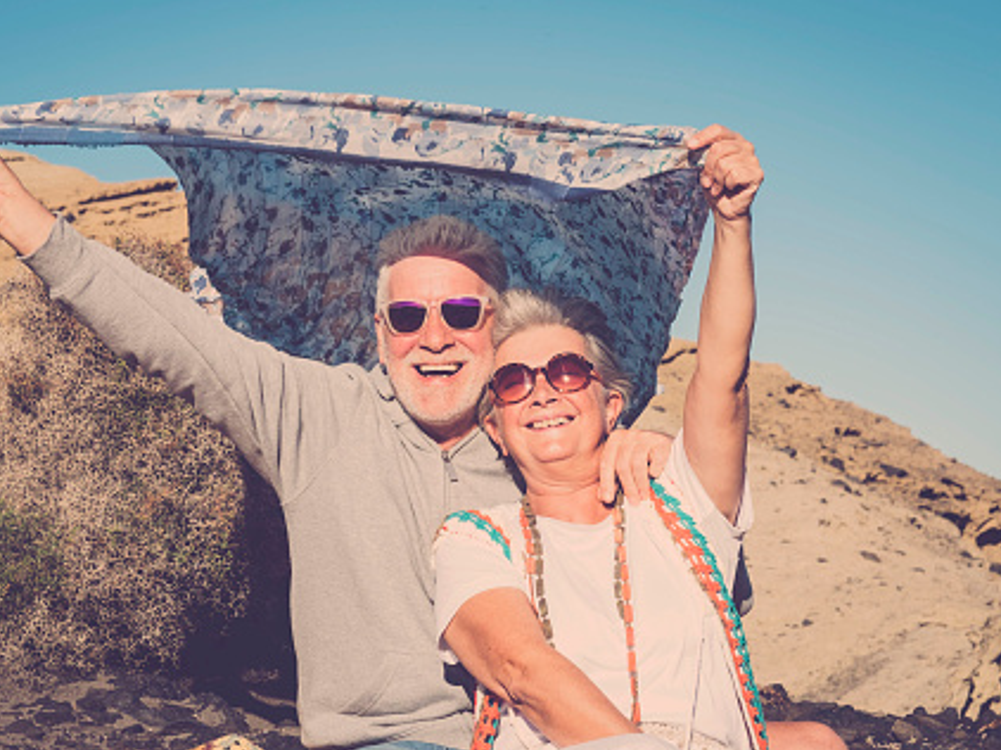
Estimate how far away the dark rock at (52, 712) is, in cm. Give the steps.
Endpoints: (33, 716), (75, 717)
True span ≈ 29.4 cm
Span in the image = √((75 − 33)² + (717 − 716)²) = 42 px
Focal length ≈ 950 px
Distance from the camera = focal length × true span / span in the image = 950 × 29.4 / 42 = 665.0 cm
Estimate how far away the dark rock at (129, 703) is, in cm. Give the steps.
Endpoints: (107, 697), (145, 707)
True span ≈ 29.4 cm
Span in the image = √((145 − 107)² + (707 − 697)²) = 39 px
Distance from the camera = focal length × true span / span in the image = 950 × 29.4 / 39 = 716.2 cm
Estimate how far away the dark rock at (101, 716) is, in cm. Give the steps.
Endpoints: (76, 704), (120, 717)
True span ≈ 32.5 cm
Span in the image = √((120 − 76)² + (717 − 704)²) = 46 px
Distance from the camera = focal length × true span / span in the image = 950 × 32.5 / 46 = 671.2 cm
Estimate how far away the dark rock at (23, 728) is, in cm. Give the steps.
Endpoints: (9, 723), (45, 733)
True span ≈ 25.2 cm
Span in the image = √((45 − 9)² + (733 − 723)²) = 37 px
Distance from the camera = focal length × true span / span in the image = 950 × 25.2 / 37 = 647.0 cm
